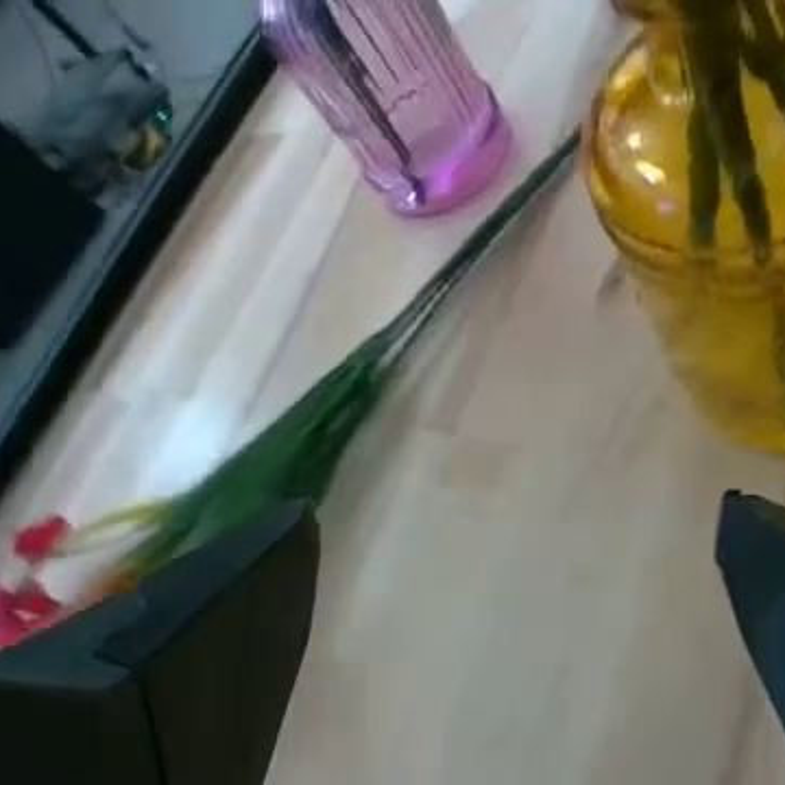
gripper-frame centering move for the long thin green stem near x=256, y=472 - 8.2 centimeters left; 5.4 centimeters down
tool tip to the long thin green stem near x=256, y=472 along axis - 12.9 centimeters
